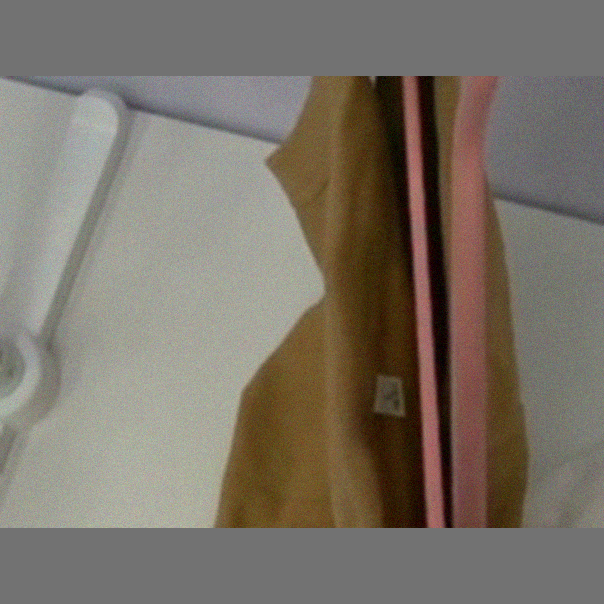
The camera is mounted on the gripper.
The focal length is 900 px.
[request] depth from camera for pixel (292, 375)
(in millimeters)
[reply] 528 millimeters
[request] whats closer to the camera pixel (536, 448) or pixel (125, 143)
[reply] Pixel (536, 448)
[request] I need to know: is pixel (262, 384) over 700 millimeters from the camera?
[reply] No
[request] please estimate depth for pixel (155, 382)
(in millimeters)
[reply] 543 millimeters
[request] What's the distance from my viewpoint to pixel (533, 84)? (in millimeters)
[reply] 466 millimeters
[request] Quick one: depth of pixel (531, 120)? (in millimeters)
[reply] 492 millimeters
